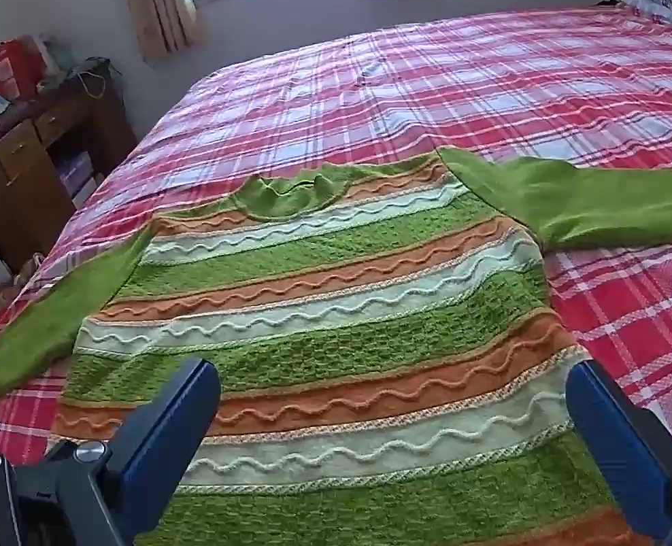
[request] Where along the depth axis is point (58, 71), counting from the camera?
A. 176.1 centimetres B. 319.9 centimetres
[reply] A. 176.1 centimetres
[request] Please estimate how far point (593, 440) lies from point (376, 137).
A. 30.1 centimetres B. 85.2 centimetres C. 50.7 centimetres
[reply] C. 50.7 centimetres
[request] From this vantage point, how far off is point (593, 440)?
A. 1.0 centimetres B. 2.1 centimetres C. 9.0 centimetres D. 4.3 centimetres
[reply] C. 9.0 centimetres
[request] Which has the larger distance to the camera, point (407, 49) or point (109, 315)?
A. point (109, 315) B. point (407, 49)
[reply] B. point (407, 49)
